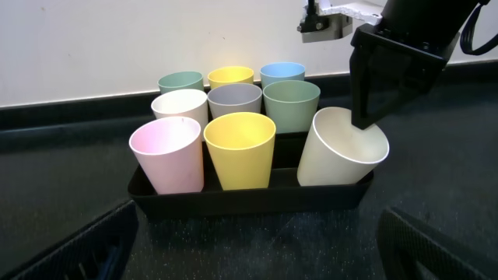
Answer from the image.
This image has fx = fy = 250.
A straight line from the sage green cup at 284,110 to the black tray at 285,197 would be 12 centimetres long.
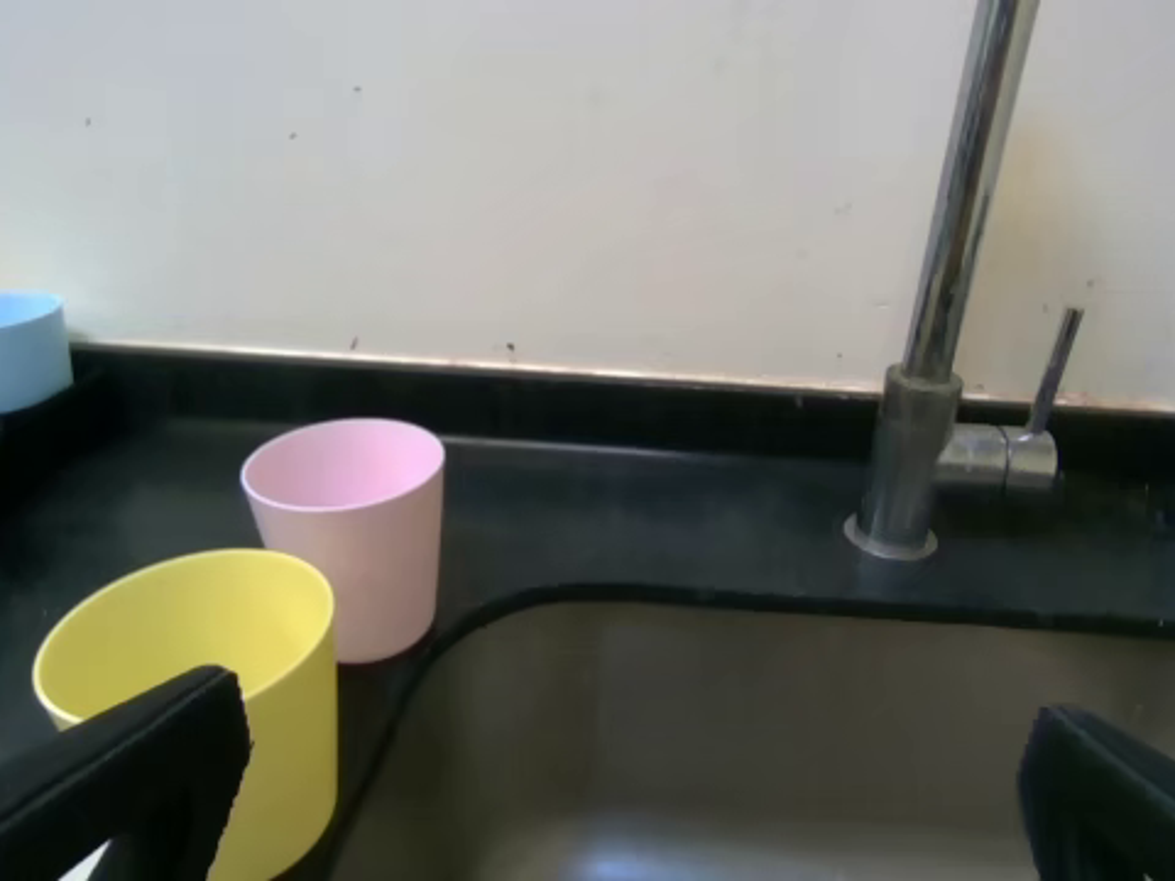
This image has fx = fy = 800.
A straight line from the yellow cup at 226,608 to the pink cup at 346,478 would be 9 centimetres long.
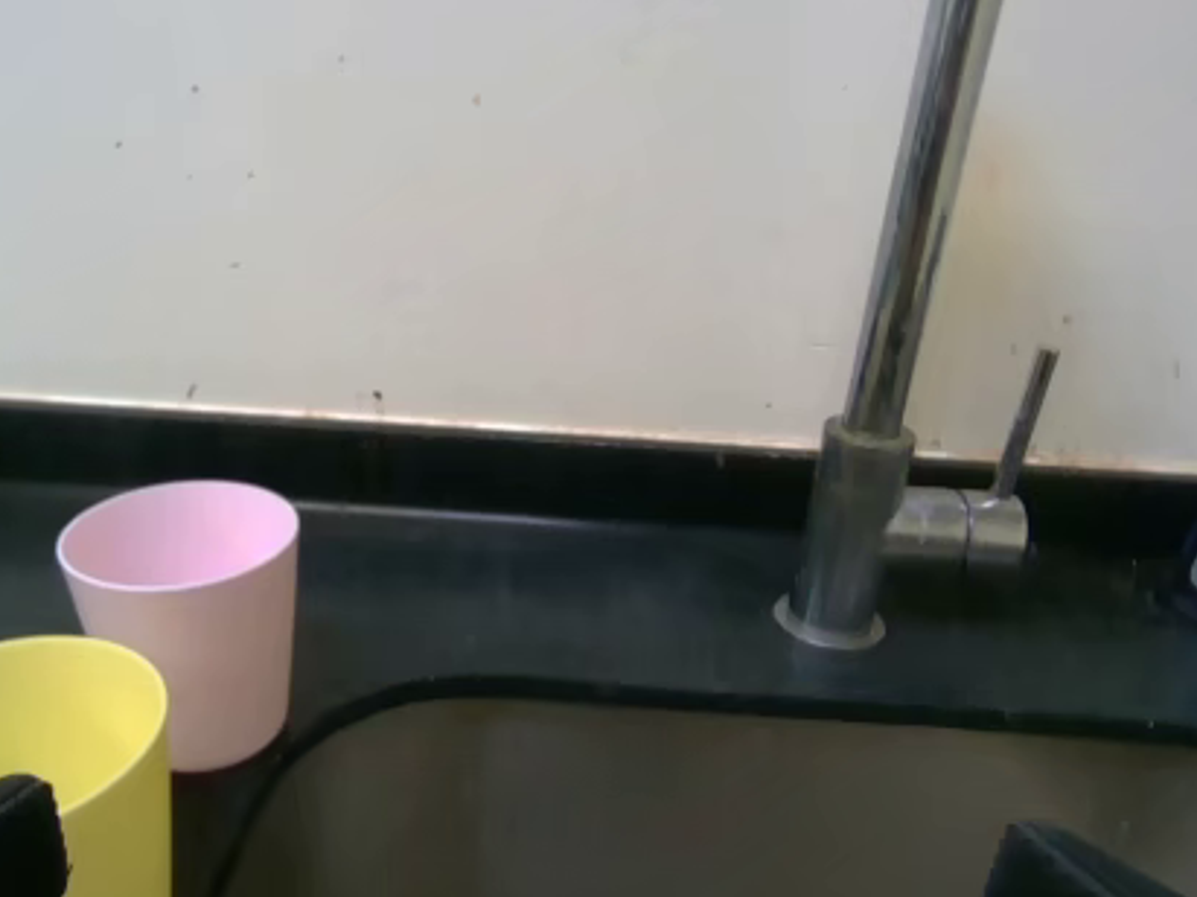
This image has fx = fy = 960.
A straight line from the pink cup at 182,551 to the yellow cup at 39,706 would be 9 centimetres long.
